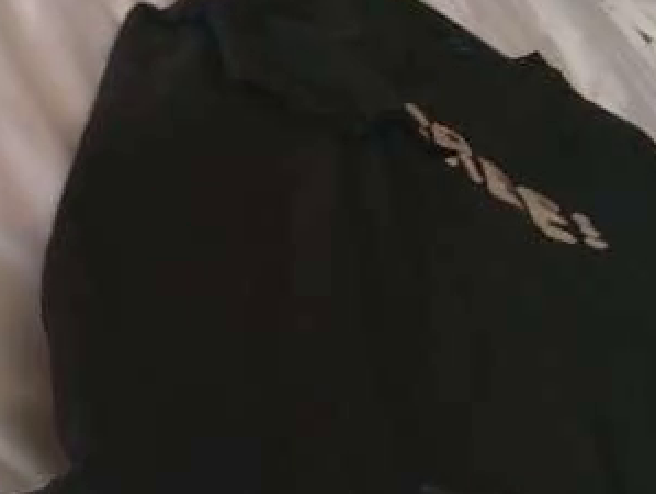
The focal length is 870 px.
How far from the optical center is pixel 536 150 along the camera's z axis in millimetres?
649

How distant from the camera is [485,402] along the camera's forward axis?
14.55 inches

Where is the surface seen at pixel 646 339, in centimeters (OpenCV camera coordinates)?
(17.6, 5.3, 51.3)

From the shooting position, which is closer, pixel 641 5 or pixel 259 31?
pixel 259 31

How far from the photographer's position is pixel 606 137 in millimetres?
709

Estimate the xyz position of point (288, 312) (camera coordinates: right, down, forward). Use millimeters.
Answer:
(-15, 25, 320)

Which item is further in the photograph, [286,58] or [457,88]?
[457,88]

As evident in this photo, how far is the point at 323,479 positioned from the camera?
0.273 m

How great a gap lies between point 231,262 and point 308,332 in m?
0.038

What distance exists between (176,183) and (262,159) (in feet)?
0.199

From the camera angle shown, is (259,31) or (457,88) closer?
(259,31)

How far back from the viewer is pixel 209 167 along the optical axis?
0.352 m

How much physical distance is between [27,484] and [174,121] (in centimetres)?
19.0

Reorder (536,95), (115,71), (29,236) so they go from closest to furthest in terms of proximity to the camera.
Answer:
(29,236)
(115,71)
(536,95)

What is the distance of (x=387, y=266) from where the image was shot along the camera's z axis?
391 millimetres

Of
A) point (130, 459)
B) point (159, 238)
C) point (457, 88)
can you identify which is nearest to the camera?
point (130, 459)

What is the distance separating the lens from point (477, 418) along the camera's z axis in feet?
1.174

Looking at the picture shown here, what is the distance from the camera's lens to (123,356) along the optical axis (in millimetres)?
252

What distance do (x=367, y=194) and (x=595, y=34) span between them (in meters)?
0.746

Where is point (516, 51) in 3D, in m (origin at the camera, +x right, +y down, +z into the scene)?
(0.168, -0.177, 0.836)

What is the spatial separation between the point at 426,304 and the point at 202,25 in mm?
179

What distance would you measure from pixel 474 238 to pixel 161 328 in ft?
0.821

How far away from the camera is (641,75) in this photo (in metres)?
1.069
